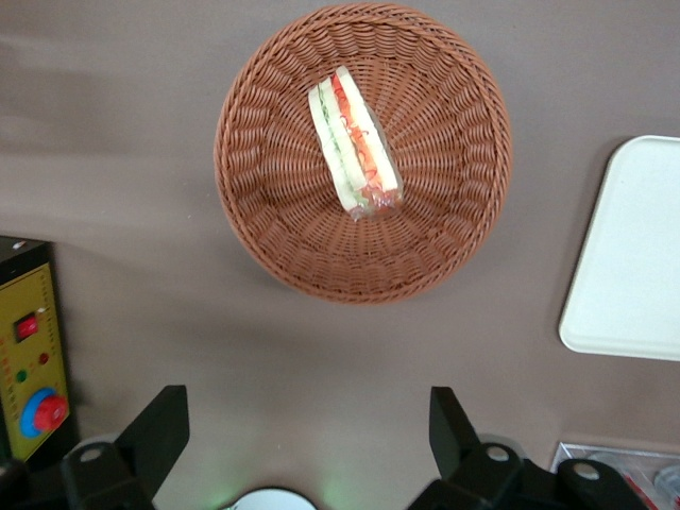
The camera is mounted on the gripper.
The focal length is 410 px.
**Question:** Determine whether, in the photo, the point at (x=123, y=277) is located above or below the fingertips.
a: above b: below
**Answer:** a

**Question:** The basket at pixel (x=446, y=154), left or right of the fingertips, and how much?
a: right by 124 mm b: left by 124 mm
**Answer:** a

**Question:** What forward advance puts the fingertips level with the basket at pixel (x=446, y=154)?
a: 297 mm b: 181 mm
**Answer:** a

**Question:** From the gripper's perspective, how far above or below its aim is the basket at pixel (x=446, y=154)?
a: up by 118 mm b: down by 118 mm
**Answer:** a

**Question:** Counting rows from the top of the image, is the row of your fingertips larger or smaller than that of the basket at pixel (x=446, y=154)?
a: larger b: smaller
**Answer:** a

